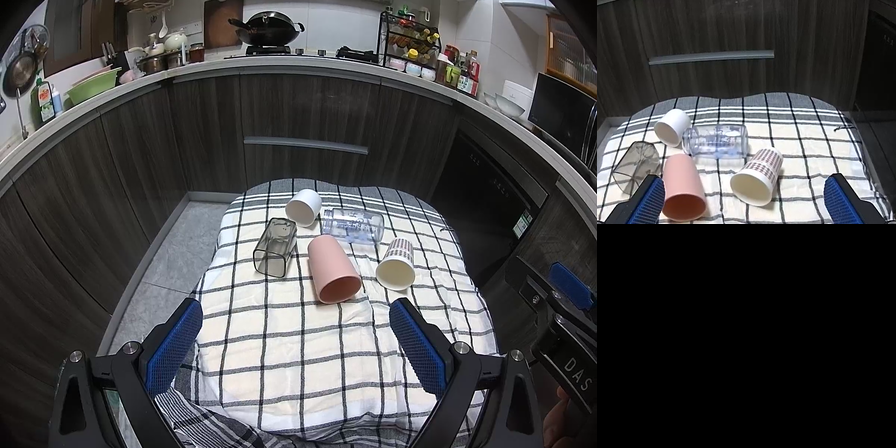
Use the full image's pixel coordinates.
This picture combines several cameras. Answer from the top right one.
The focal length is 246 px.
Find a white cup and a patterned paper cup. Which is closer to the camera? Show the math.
White cup: pixel (673, 126), depth ~ 49.5 cm
Patterned paper cup: pixel (757, 176), depth ~ 36.5 cm
Comparison: 36.5 < 49.5
Answer: patterned paper cup
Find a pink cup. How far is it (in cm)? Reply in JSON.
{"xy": [682, 188], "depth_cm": 35.2}
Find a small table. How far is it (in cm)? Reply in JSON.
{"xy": [780, 102], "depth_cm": 63.9}
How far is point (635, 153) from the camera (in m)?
0.427
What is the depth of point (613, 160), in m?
0.498
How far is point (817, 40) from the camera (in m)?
1.002
